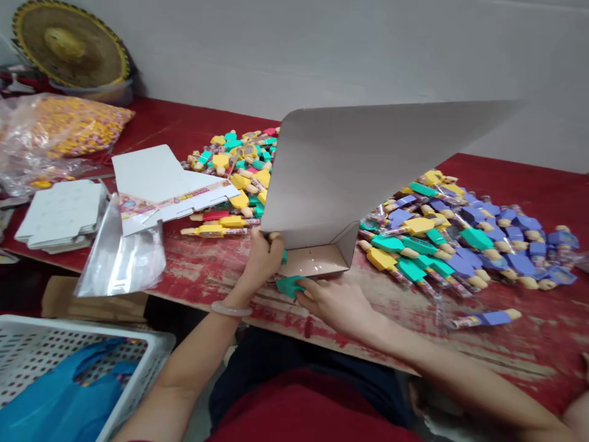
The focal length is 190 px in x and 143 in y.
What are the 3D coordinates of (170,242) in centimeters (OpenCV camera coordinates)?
(-34.6, 8.0, 50.3)

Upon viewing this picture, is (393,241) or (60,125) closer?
(393,241)

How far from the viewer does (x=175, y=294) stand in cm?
42.6

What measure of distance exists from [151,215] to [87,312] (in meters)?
0.525

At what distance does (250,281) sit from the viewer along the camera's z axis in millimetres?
303

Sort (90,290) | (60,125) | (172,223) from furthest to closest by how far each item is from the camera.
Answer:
1. (60,125)
2. (172,223)
3. (90,290)

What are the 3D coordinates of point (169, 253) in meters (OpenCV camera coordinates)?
(-0.336, 0.116, 0.485)

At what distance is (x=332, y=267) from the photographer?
501 mm

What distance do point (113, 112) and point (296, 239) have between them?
1.053 meters

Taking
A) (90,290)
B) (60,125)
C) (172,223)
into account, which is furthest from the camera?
(60,125)

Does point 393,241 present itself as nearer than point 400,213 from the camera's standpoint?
Yes

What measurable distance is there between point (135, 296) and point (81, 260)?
215 millimetres

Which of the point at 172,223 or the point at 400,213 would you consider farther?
the point at 400,213

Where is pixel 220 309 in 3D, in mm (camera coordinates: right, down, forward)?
(-118, 185, 295)

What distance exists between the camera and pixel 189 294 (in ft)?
1.413

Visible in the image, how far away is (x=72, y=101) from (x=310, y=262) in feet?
3.848

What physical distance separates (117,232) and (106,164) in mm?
439

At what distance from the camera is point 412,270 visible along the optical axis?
54.2cm

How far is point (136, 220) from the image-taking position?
44.4cm

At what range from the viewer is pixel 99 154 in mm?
671

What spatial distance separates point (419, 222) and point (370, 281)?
0.260 meters

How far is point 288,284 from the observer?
1.170 ft

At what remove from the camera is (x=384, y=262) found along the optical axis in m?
0.547
